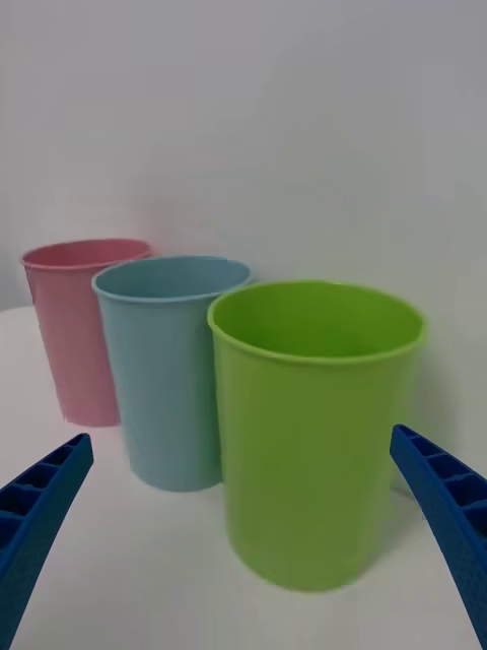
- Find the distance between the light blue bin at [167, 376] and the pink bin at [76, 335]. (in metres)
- 0.174 m
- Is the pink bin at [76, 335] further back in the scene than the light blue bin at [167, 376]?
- yes
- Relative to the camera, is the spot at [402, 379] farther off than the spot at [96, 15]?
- no
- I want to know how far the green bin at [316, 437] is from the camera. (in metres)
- 0.265 m
